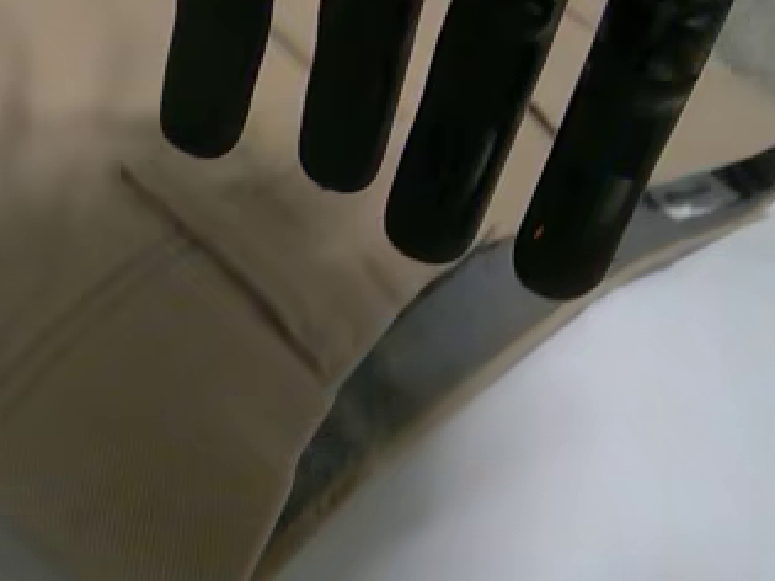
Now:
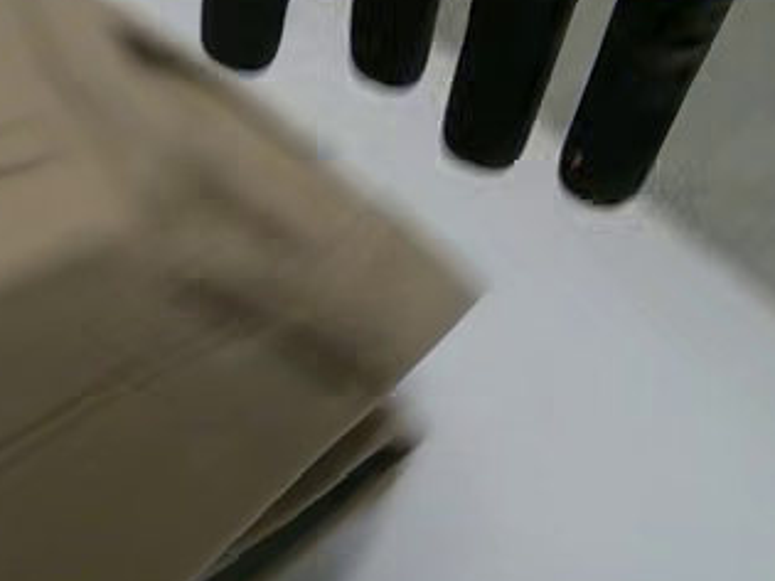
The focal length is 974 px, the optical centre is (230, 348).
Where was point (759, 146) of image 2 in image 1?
out of view
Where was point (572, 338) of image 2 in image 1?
out of view
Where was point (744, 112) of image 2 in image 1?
out of view
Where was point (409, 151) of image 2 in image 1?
out of view
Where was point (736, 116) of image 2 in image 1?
out of view
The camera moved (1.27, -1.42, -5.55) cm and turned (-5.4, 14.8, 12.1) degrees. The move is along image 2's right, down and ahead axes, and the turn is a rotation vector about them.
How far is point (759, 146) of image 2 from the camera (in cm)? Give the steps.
In image 1: out of view, so can't triangulate
Depth ~ 58.9 cm
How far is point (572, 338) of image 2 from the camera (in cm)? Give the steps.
In image 1: out of view, so can't triangulate
Depth ~ 49.1 cm
